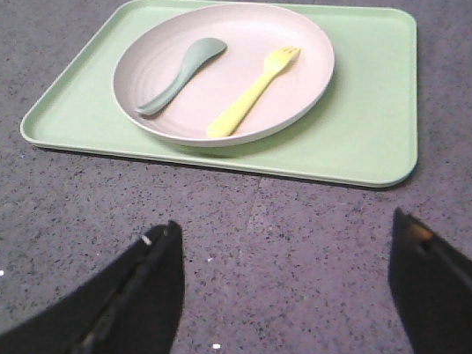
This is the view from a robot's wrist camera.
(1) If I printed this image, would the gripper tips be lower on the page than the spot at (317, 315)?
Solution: No
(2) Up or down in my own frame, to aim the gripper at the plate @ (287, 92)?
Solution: Down
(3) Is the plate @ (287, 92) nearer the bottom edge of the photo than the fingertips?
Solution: No
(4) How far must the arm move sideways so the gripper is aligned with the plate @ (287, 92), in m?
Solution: Right by 0.007 m
